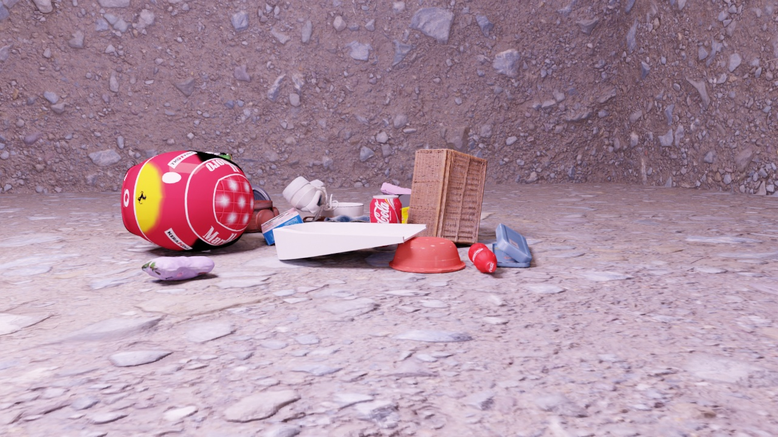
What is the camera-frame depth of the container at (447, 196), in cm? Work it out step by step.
Edge pixels: (453, 149), (442, 237)
True size parallel to the image plane ~ 18.4 cm
Apparent size = sqrt((453 - 442)**2 + (237 - 149)**2) = 89 px
Focal length ~ 560 px
Distance = focal length * true size / apparent size = 560 * 18.4 / 89 = 115.8 cm
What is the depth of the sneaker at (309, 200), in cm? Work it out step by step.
Edge pixels: (294, 179), (327, 208)
True size parallel to the image plane ~ 10.3 cm
Apparent size = sqrt((327 - 294)**2 + (208 - 179)**2) = 44 px
Distance = focal length * true size / apparent size = 560 * 10.3 / 44 = 131.1 cm
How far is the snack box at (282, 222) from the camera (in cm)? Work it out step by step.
Edge pixels: (263, 236), (300, 215)
True size parallel to the image plane ~ 9.4 cm
Apparent size = sqrt((300 - 263)**2 + (236 - 215)**2) = 43 px
Distance = focal length * true size / apparent size = 560 * 9.4 / 43 = 122.4 cm
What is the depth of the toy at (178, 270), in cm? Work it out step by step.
Edge pixels: (141, 268), (214, 266)
True size parallel to the image plane ~ 11.1 cm
Apparent size = sqrt((214 - 141)**2 + (268 - 266)**2) = 73 px
Distance = focal length * true size / apparent size = 560 * 11.1 / 73 = 85.2 cm
